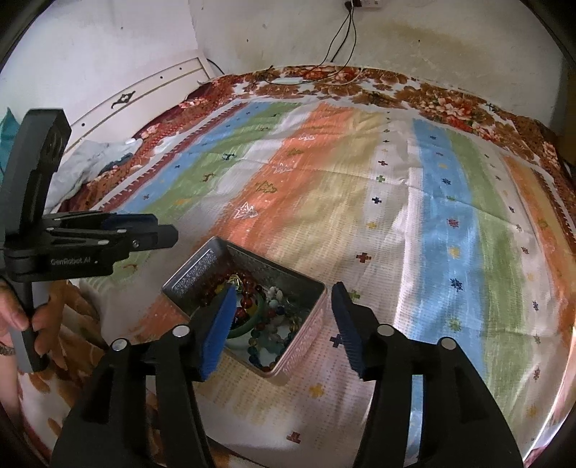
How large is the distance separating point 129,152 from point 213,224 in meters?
0.59

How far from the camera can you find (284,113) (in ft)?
2.04

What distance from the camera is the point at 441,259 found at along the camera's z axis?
25.5 centimetres

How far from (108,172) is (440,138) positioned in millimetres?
1032

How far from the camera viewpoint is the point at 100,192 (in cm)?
46.8

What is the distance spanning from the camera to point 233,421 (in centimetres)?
15.6

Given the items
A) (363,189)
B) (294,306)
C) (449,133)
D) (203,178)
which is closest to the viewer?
(294,306)

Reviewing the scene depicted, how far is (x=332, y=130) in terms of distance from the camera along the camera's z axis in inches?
20.45

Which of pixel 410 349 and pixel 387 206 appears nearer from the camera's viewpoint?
pixel 410 349

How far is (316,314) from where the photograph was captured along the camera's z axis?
0.17 meters

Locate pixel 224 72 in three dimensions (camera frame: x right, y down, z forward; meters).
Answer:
(-0.385, -1.008, 1.056)

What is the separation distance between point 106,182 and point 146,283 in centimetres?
47.7

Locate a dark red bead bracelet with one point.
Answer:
[248,288]

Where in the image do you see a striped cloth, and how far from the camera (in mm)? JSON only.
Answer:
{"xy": [360, 180], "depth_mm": 373}

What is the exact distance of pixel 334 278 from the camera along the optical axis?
0.858 ft

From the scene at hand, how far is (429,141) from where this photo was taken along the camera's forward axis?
0.46m

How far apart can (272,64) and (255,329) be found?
4.125ft

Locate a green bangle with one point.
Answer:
(241, 330)

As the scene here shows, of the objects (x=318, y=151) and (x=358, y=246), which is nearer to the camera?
(x=358, y=246)

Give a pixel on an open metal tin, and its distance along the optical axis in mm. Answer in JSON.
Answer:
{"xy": [306, 335], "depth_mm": 171}

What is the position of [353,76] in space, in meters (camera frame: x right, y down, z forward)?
(0.299, -0.715, 0.776)
